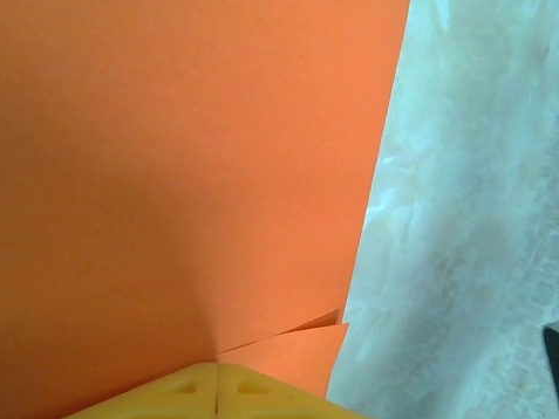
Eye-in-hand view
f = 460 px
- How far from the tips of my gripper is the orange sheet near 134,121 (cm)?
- 5.7 centimeters
